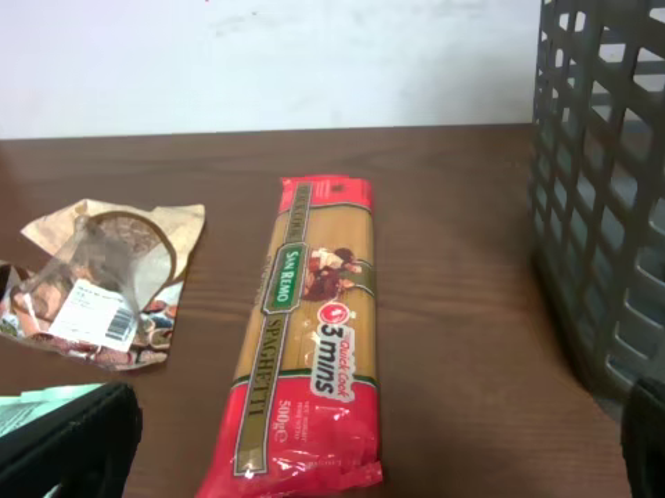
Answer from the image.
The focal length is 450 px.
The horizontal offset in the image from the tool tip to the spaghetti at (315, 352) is 0.9 in to the left.
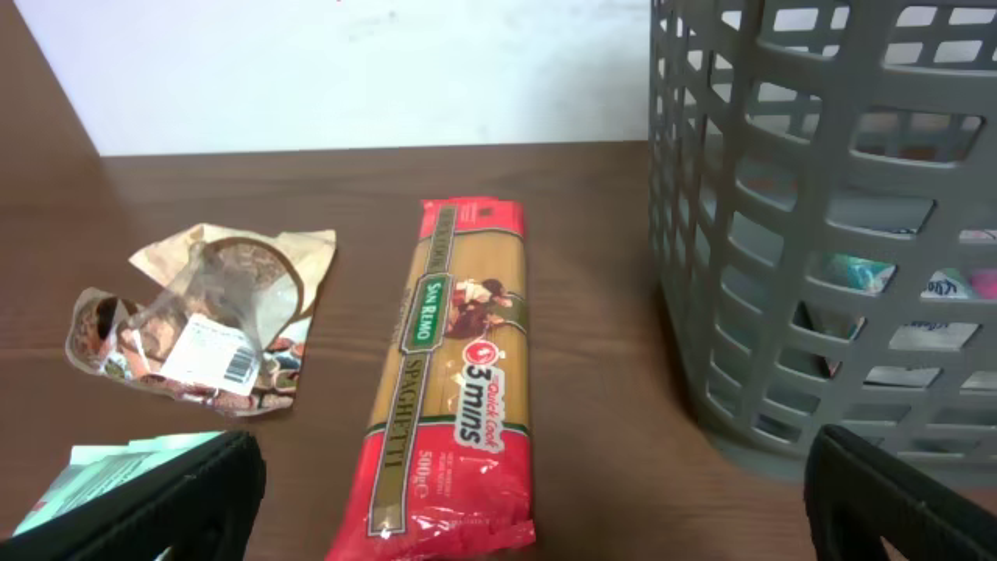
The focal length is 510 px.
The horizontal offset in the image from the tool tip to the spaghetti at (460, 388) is 0.9 in to the left.
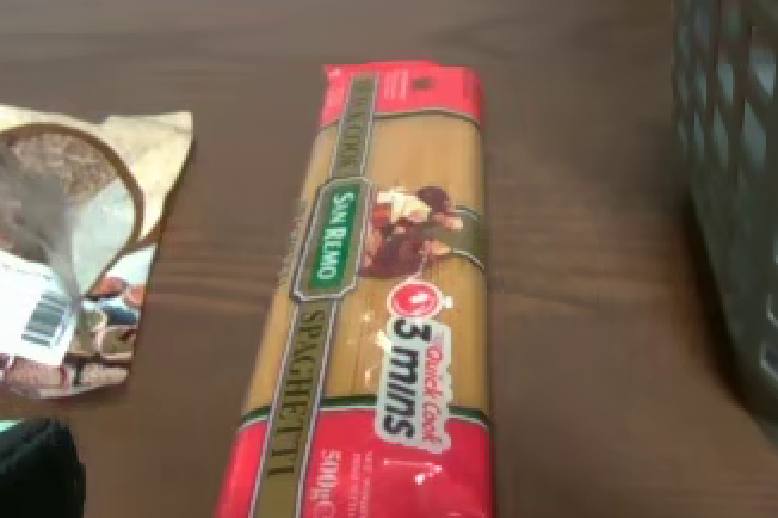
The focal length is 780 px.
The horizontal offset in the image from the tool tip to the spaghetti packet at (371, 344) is 1.1 in to the left.
